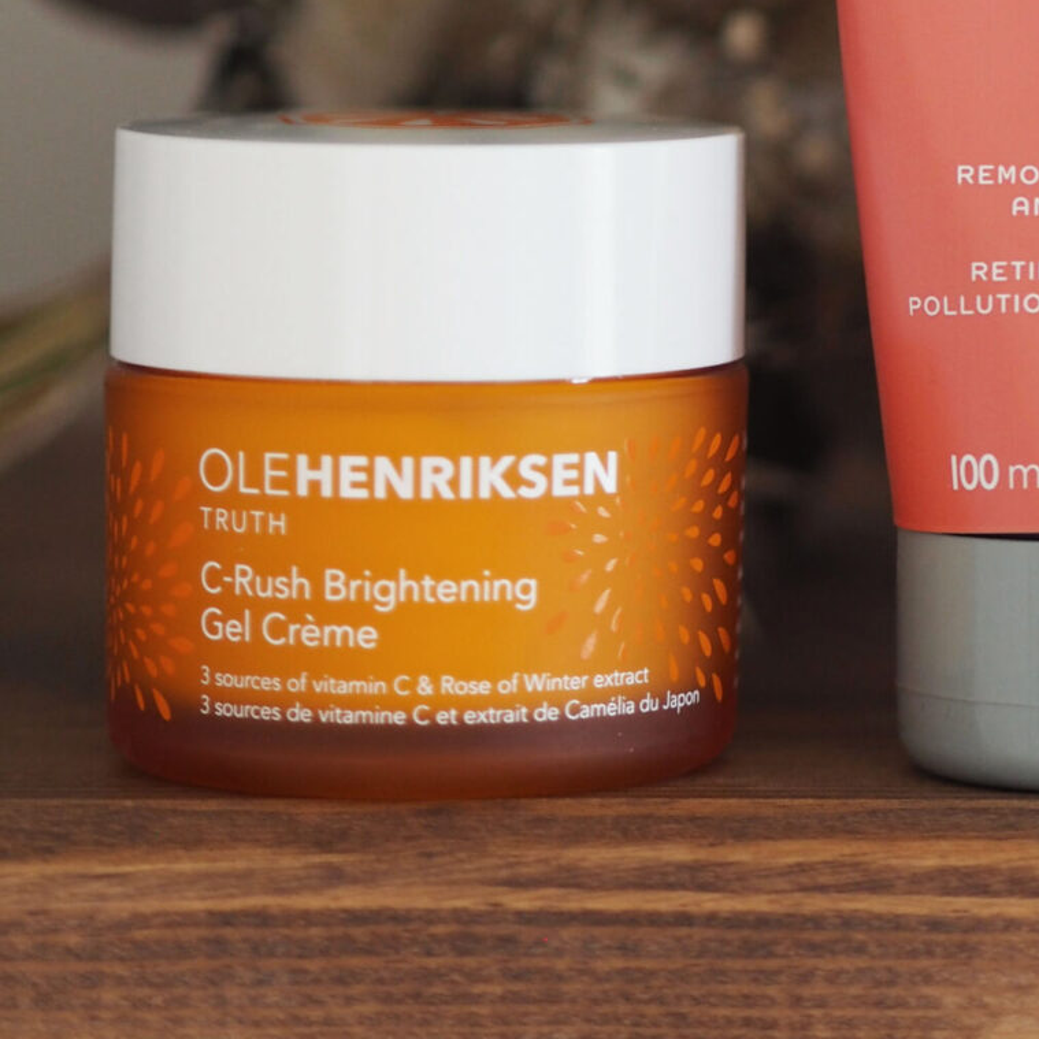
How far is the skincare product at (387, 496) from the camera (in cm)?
65.6
